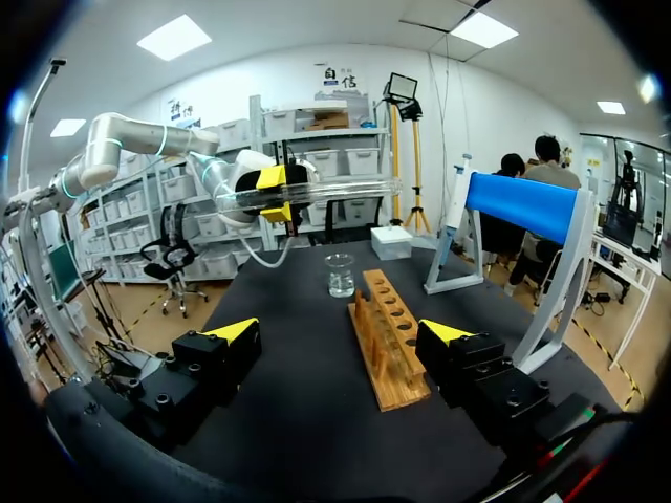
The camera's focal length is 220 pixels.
Operator: Which is nearer in depth, the tube at [316, 191] or the rack at [390, 335]?
Robot: the tube
Operator: Which is nearer in depth, the spot at pixel [290, 413] or the spot at pixel [415, 425]?
Robot: the spot at pixel [415, 425]
Operator: Which is nearer in depth, the spot at pixel [428, 139] or the spot at pixel [356, 332]?
Robot: the spot at pixel [356, 332]
Operator: Which is nearer in depth, the spot at pixel [413, 74] or the spot at pixel [469, 199]?
Robot: the spot at pixel [469, 199]
Operator: Please report the distance between the lens and the spot at pixel [317, 212]. Round it.
Robot: 189 cm
Operator: How much distance lies between the rack at [390, 335] and the spot at pixel [413, 74], point to point? Round it.
Robot: 286 cm
Operator: What distance is there between the spot at pixel [356, 332] and the tube at [316, 191]? Round it.
Robot: 26 cm
